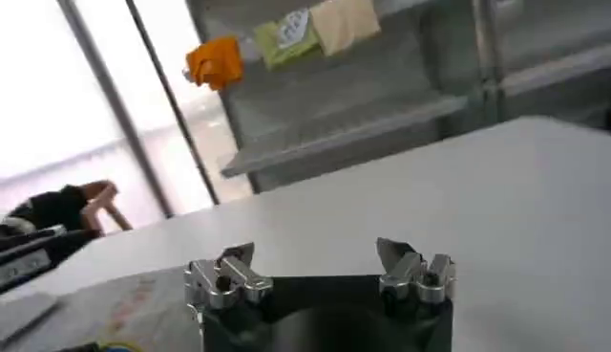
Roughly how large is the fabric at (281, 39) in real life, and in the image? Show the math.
Actual size ~ 18.5 cm
Opposite edges: (259, 49), (312, 28)
Size in the image = sqrt((312 - 259)**2 + (49 - 28)**2) = 57 px
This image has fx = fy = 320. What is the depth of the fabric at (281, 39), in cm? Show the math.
Depth = focal length * actual size / size in the image = 320 * 18.5 / 57 = 103.9 cm
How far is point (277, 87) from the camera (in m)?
1.439
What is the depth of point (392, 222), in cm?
37.9
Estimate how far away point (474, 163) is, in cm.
45.6
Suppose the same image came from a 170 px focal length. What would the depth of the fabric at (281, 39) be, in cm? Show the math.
Depth = focal length * actual size / size in the image = 170 * 18.5 / 57 = 55.2 cm
